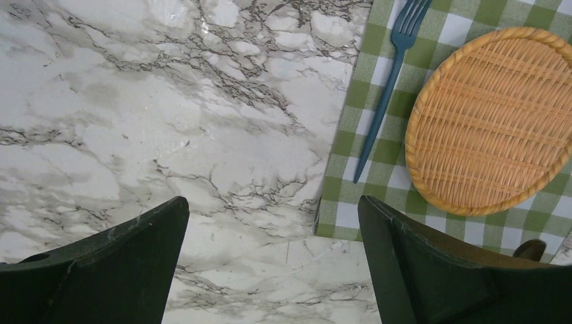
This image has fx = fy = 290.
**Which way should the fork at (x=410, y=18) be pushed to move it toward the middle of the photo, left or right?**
left

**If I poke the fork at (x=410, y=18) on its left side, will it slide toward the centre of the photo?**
no

